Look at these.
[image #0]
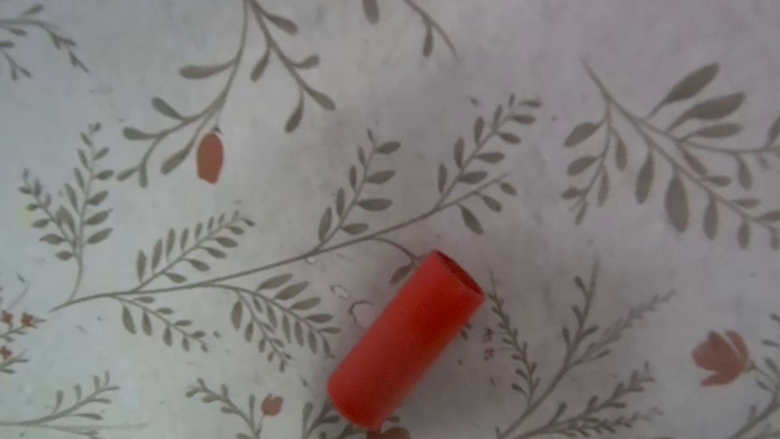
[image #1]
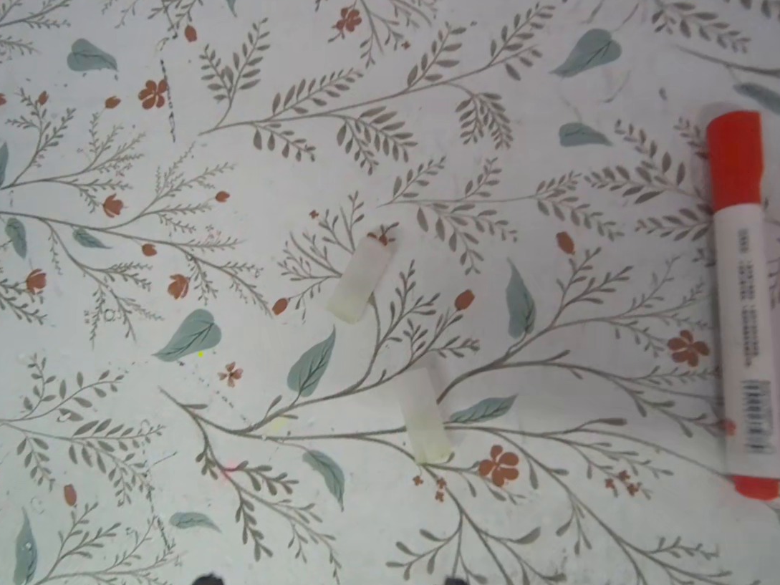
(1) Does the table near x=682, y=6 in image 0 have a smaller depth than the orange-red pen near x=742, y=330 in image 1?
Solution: Yes.
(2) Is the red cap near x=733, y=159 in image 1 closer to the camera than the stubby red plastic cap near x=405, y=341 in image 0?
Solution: No.
